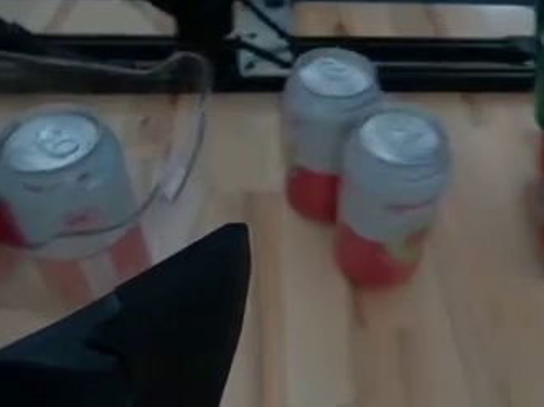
Could a parallel gripper set to 8 centimetres close around the white can at 396,152?
yes

What depth would a depth sensor at the camera report for the white can at 396,152?
31.0 centimetres

